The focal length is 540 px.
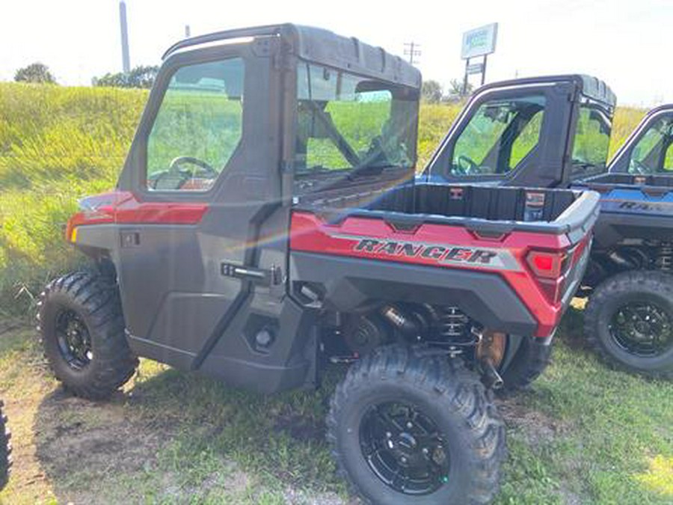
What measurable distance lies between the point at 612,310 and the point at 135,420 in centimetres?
342

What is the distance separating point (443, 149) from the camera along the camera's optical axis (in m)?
4.58

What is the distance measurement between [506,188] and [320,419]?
177 cm

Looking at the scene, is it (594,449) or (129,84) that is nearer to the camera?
(594,449)

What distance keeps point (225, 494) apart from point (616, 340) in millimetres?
3107

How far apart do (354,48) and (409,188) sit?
39.5 inches

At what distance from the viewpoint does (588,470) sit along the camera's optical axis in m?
2.74

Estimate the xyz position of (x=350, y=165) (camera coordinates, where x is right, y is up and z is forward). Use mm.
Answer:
(75, 472, 2920)

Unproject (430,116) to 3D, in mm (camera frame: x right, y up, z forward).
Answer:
(3298, 4783, 18875)

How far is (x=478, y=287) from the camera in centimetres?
204

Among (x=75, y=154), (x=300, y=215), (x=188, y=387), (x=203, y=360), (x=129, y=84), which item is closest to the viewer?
(x=300, y=215)

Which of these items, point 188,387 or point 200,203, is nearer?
point 200,203

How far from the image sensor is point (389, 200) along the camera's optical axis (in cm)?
317

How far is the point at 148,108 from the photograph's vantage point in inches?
108

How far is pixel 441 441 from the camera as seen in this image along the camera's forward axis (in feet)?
7.56

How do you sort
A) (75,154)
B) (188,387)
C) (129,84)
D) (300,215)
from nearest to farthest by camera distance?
(300,215), (188,387), (75,154), (129,84)

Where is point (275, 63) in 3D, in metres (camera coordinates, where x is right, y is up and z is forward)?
(-0.25, 0.79, 2.24)

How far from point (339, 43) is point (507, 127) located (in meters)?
2.32

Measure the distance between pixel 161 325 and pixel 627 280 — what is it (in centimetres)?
328

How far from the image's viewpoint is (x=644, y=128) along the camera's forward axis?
18.3ft

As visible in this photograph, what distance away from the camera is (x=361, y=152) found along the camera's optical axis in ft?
9.86

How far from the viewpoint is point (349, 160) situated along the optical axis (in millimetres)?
2912
